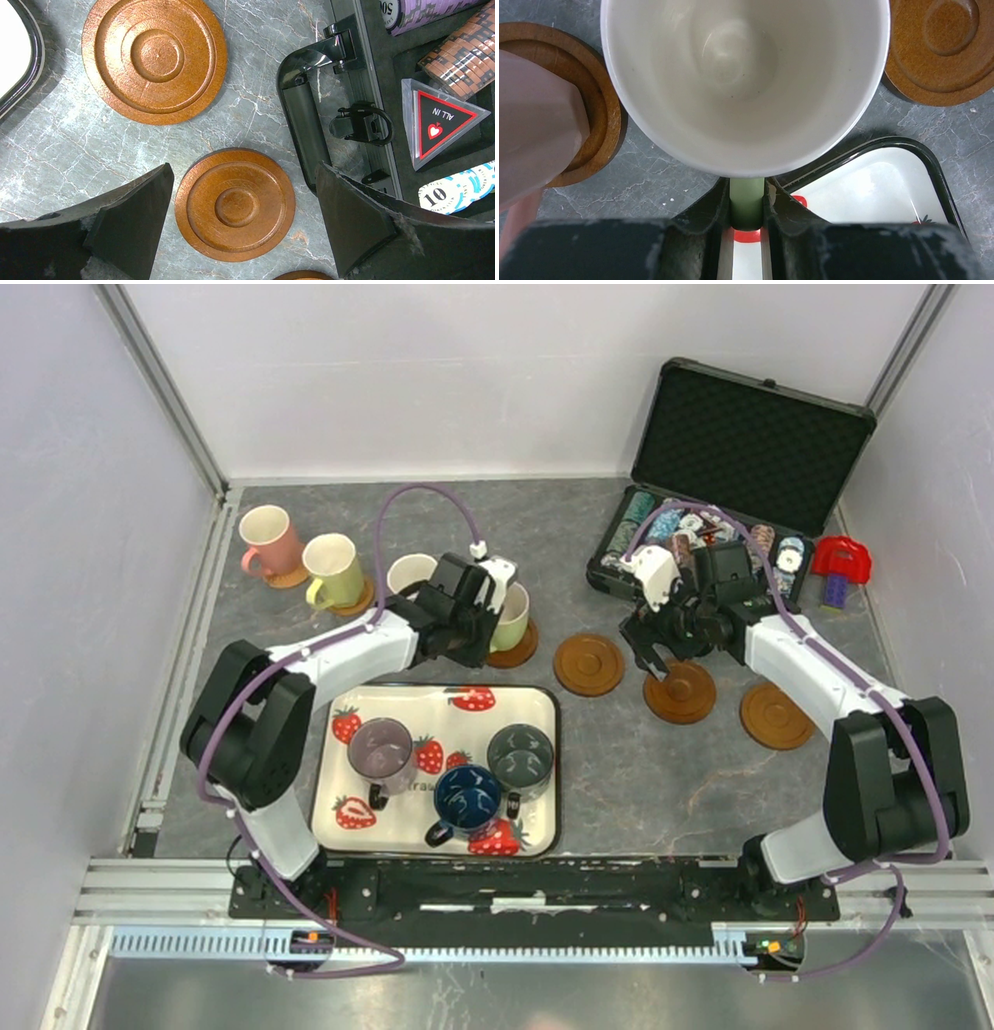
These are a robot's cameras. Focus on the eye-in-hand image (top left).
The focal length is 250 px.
(1) Please work out how wide the bare coaster seen at (235,204) is.
Solution: Approximately 108 millimetres.
(2) If I'm looking through this camera, how far away is the bare coaster seen at (235,204)?
Solution: About 232 millimetres.
